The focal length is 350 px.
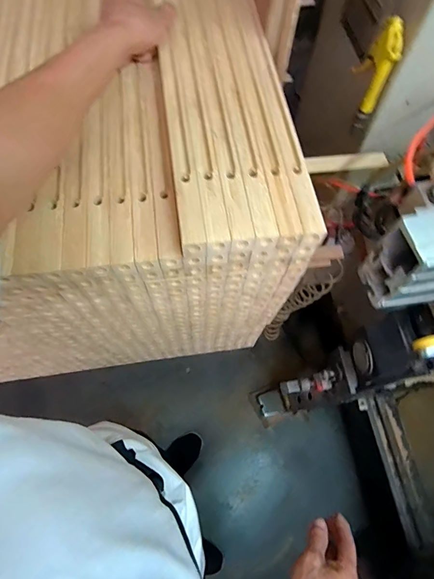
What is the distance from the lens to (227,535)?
1.322 metres

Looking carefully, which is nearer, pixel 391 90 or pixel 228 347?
pixel 391 90

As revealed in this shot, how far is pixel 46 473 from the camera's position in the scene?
0.247m

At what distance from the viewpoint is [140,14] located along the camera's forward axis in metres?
0.410

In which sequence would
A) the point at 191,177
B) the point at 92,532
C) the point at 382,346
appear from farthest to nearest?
1. the point at 382,346
2. the point at 191,177
3. the point at 92,532

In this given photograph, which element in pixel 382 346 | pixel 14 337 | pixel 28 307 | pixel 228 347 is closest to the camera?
pixel 28 307

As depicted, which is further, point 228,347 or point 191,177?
point 228,347

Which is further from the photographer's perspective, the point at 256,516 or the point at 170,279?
the point at 256,516

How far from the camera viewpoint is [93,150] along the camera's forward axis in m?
0.414

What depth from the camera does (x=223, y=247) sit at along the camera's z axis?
0.353 metres

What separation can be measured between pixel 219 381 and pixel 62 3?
1.307 meters

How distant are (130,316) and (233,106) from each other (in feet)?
1.019

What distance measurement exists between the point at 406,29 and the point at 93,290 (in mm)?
584

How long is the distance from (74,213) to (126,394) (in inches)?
50.14

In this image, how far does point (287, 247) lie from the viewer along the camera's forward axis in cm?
36.9

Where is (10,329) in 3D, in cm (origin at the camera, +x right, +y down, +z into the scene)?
(-29.4, 5.7, 50.0)

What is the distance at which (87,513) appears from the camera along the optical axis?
25.0 centimetres

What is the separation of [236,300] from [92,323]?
0.215 meters

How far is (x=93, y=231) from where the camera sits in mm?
373

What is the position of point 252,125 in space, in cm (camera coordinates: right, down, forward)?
(4.2, -19.4, 41.6)

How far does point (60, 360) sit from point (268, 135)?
61.7 cm

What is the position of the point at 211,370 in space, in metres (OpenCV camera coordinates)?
(-0.022, 0.352, 1.533)

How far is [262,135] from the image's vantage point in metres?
0.408
